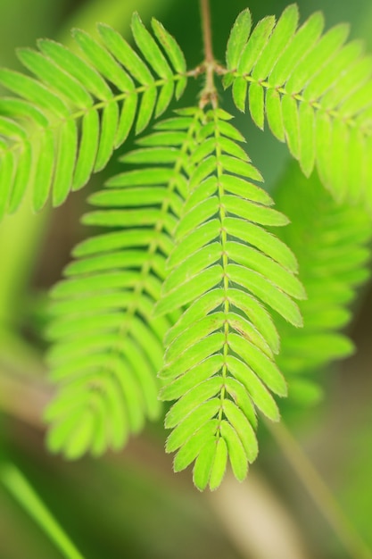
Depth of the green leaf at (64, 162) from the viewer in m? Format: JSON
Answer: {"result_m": 0.109}
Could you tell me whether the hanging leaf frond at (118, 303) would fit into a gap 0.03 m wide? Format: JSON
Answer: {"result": true}
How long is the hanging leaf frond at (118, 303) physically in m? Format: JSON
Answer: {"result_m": 0.045}
